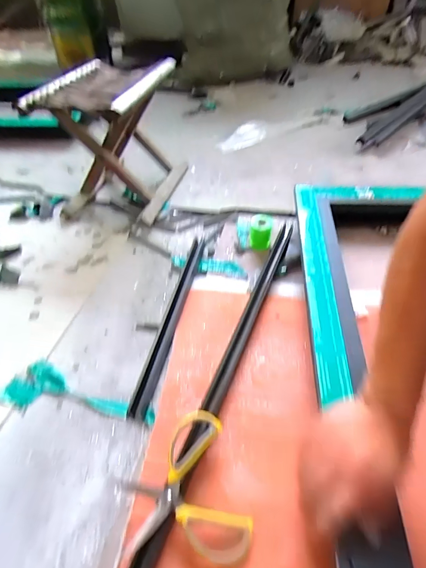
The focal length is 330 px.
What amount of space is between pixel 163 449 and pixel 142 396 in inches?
3.55

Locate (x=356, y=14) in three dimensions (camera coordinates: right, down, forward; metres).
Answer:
(0.699, -1.314, 1.584)

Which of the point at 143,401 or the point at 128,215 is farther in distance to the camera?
the point at 128,215

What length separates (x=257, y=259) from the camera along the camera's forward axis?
2.232 feet

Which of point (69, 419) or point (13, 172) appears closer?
point (69, 419)

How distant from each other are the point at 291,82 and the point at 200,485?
5.192 feet

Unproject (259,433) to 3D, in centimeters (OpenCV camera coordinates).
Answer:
(6.3, 20.3, 44.0)

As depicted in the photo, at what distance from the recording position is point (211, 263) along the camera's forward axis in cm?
68.3

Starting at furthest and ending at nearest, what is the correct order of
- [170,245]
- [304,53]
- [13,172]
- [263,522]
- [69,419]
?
[304,53], [13,172], [170,245], [69,419], [263,522]

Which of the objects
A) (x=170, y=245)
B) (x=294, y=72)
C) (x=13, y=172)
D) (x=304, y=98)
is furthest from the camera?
(x=294, y=72)

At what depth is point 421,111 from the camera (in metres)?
1.125

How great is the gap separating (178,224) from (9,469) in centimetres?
56.7

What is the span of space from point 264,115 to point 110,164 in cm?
82.1

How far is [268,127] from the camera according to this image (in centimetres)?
110.8

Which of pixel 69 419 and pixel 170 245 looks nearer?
pixel 69 419

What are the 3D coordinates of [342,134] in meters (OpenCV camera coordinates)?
(0.419, -0.482, 1.051)

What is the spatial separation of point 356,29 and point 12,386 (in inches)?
81.05

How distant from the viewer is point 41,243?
2.455ft

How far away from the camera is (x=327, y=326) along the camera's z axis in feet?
1.600

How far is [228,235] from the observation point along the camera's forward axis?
75.3 cm

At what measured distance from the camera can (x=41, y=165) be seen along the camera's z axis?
1018 millimetres

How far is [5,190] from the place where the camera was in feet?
3.048

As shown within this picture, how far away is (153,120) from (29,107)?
0.506m
